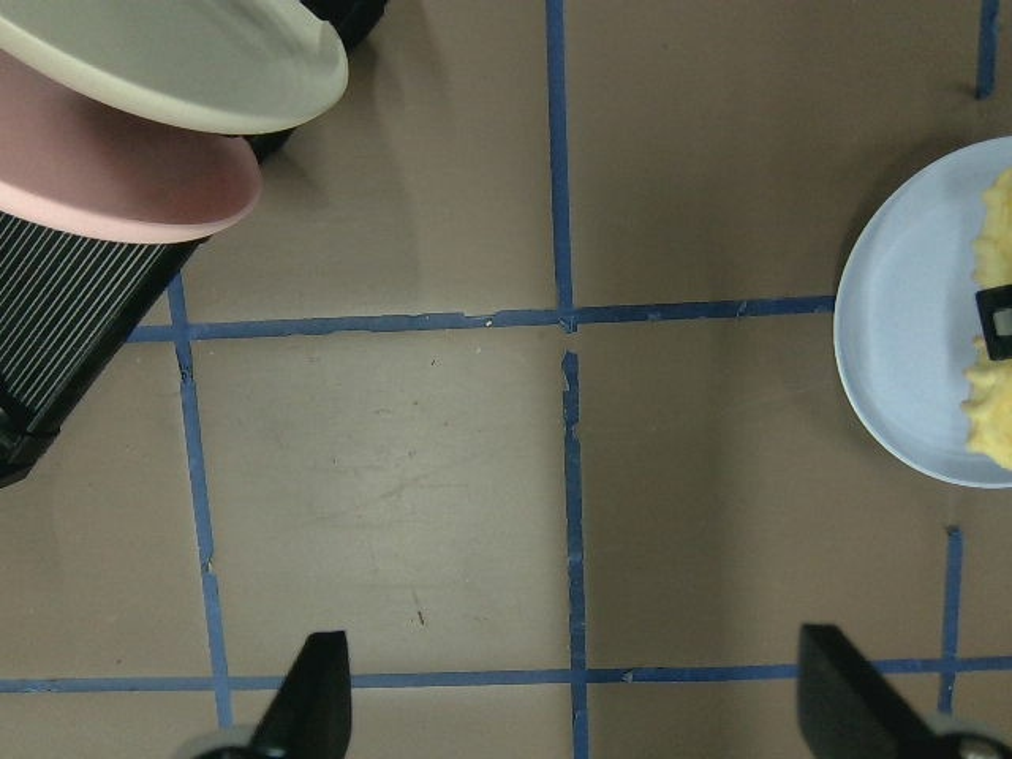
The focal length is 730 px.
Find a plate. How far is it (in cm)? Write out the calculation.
Position in the image: (905, 323)
Opposite edges: (922, 169), (922, 472)
Apparent size = 472 − 169 = 303 px
Actual size ≈ 17.3 cm
Distance = focal length × actual size / apparent size = 730 × 17.3 / 303 = 41.7 cm
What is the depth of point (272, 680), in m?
0.497
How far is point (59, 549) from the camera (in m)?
0.485
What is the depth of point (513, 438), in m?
0.463
